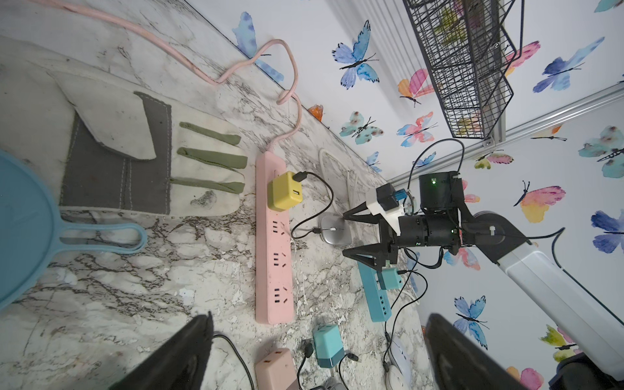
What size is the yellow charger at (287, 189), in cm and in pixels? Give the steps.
True size ≈ 5.1 cm
Opposite edges: (268, 200), (300, 183)
Size in pixels = √((300 − 268)² + (200 − 183)²) = 36 px
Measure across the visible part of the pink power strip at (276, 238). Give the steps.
True size ≈ 4.7 cm
Opposite edges: (256, 238), (289, 238)
Size in pixels = 289 − 256 = 33 px
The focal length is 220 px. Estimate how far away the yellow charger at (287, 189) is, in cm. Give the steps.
Depth = focal length × true size ÷ size in pixels = 220 × 5.1 ÷ 36 = 31.2 cm
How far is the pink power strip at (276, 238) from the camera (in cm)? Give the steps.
Depth = focal length × true size ÷ size in pixels = 220 × 4.7 ÷ 33 = 31.3 cm
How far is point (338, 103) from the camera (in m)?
0.583
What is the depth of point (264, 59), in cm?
45.8
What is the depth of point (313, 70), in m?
0.493
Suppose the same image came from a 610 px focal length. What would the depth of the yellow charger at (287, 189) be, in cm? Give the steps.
Depth = focal length × true size ÷ size in pixels = 610 × 5.1 ÷ 36 = 86.4 cm
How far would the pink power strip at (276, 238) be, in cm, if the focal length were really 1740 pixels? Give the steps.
Depth = focal length × true size ÷ size in pixels = 1740 × 4.7 ÷ 33 = 247.8 cm
